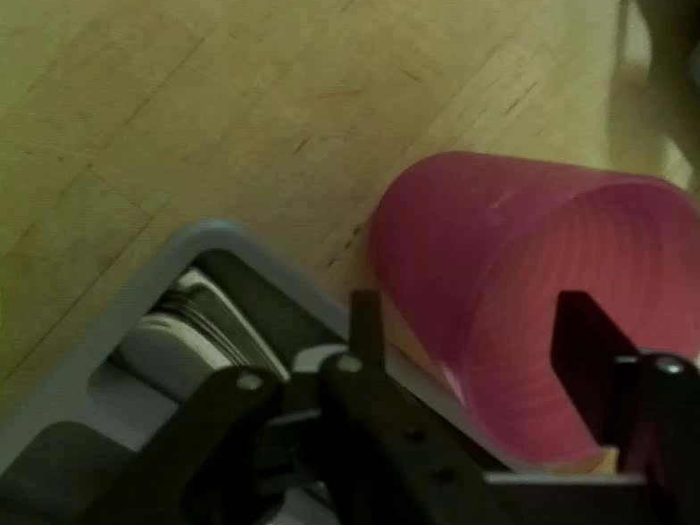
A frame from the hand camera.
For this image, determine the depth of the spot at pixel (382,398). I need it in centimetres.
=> 11.0 centimetres
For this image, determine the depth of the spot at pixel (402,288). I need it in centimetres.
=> 19.3 centimetres
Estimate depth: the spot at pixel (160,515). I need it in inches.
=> 3.4 inches
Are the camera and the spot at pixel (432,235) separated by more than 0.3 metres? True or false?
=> False
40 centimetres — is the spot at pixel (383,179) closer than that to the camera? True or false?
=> True
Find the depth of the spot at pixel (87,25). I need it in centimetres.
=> 17.2 centimetres
